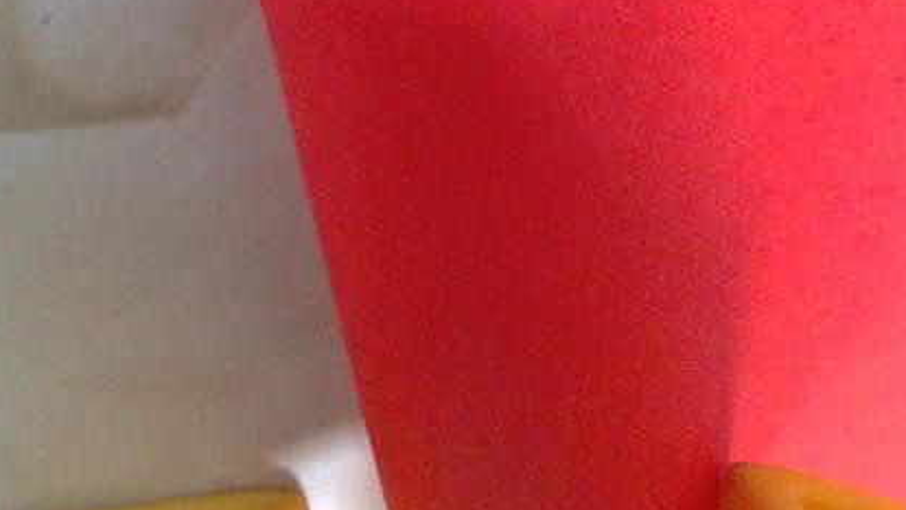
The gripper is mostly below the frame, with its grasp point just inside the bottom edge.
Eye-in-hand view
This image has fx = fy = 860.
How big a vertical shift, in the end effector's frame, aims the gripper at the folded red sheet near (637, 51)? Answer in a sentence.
The folded red sheet near (637, 51) is 5.1 cm up.
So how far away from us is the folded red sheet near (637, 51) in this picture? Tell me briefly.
About 7.2 cm from the camera.
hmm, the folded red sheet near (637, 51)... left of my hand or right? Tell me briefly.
Right, no doubt.
